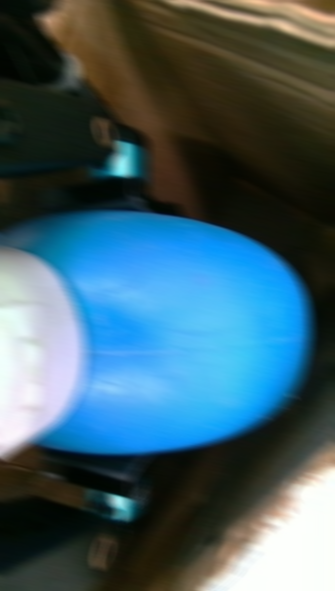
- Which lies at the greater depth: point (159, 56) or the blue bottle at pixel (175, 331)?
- Point (159, 56).
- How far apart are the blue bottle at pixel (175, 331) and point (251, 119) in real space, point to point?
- Approximately 80 mm.
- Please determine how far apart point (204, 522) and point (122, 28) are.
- Approximately 129 mm.
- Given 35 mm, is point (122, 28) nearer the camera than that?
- No.
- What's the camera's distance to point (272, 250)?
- Approximately 198 mm.
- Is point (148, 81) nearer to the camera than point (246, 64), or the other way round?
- Point (246, 64).
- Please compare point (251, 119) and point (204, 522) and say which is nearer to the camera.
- Point (204, 522).
